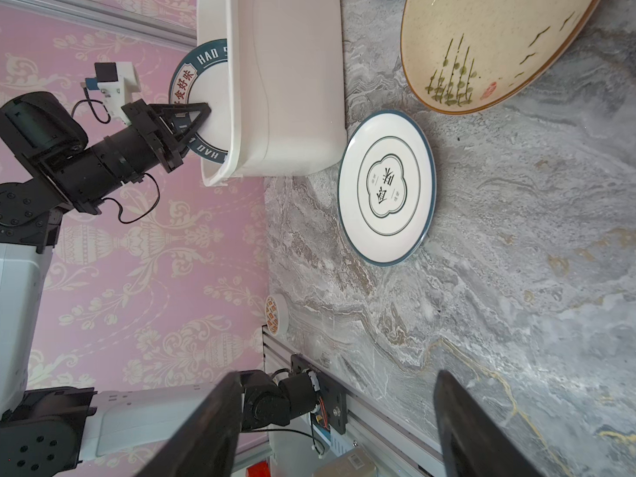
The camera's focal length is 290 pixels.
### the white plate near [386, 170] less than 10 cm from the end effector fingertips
no

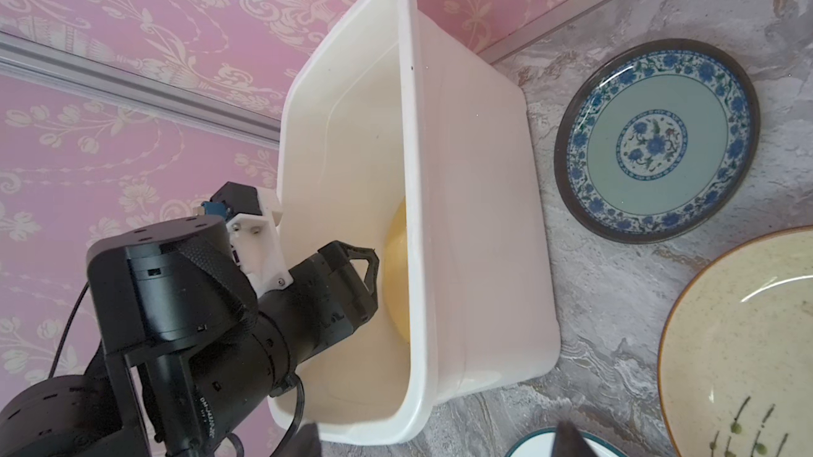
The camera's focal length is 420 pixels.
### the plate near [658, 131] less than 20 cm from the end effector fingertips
no

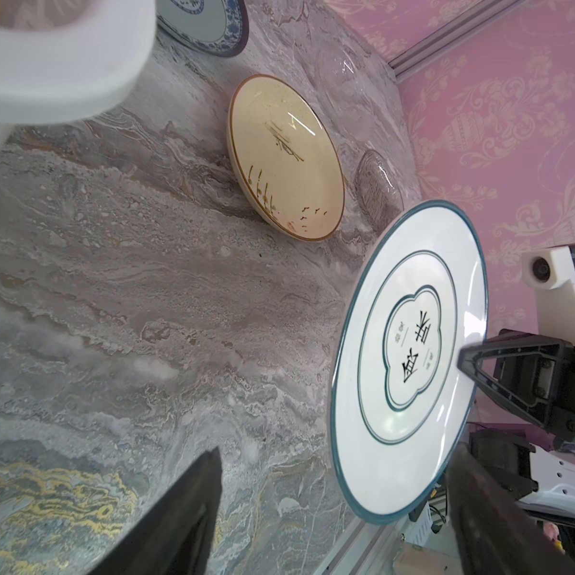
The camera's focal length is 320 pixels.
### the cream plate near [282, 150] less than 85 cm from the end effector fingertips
yes

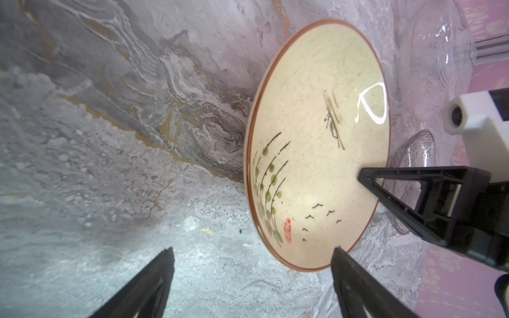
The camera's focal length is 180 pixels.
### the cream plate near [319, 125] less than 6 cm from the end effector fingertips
no

